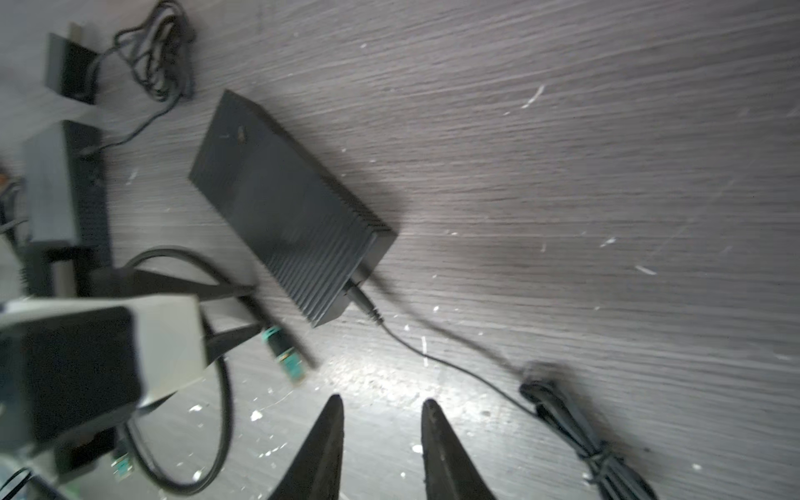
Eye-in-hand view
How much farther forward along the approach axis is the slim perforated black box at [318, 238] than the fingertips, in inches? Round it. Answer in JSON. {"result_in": 3}
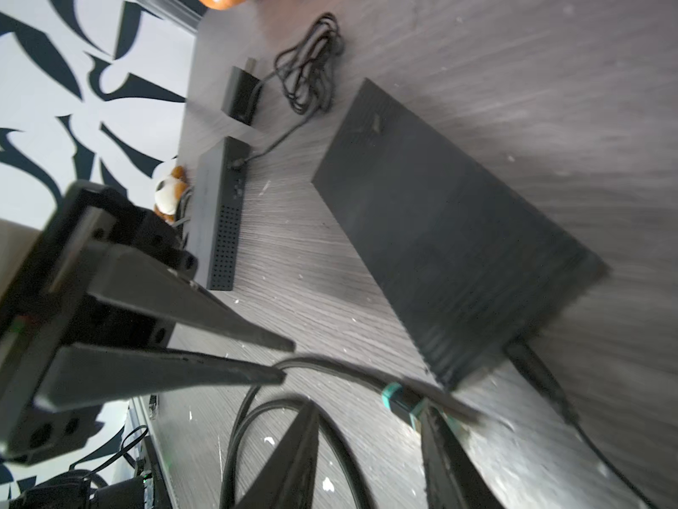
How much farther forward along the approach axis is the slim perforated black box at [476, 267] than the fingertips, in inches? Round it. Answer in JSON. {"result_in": 1}
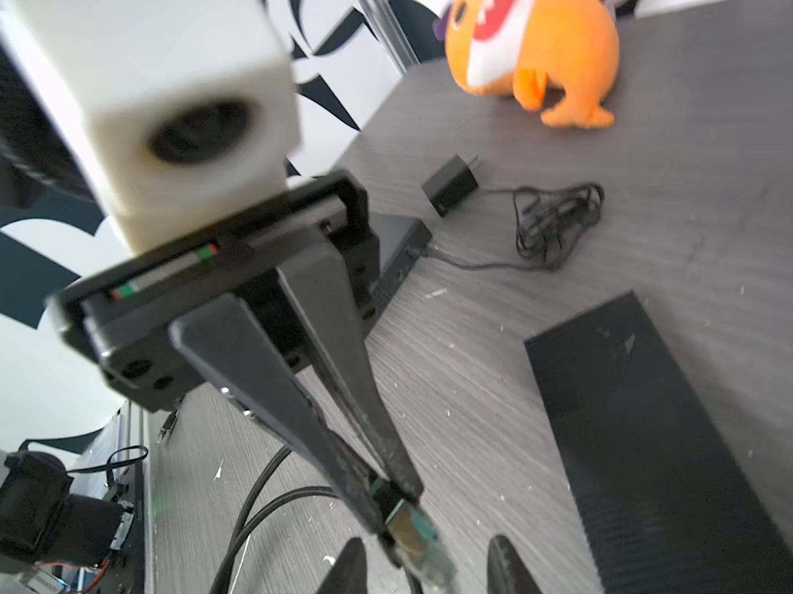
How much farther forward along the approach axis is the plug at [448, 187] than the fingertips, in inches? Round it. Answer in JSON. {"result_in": 13}
